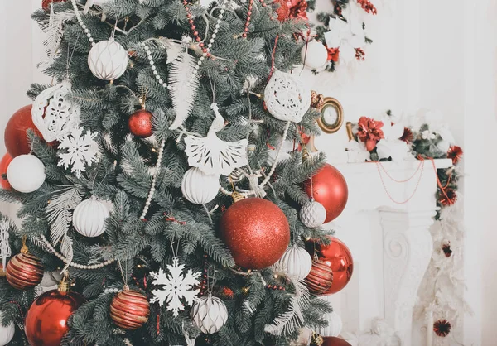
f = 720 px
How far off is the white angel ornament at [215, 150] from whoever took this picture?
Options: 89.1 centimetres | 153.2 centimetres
153.2 centimetres
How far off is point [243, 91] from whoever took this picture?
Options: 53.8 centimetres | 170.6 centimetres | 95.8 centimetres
170.6 centimetres
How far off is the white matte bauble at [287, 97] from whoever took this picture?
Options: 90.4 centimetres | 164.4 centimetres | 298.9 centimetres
164.4 centimetres
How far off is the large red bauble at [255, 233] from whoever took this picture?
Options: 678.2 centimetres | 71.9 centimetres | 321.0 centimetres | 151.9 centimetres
151.9 centimetres
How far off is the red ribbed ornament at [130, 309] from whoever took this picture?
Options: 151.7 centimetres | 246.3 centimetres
151.7 centimetres
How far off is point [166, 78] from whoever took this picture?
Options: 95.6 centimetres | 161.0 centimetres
161.0 centimetres
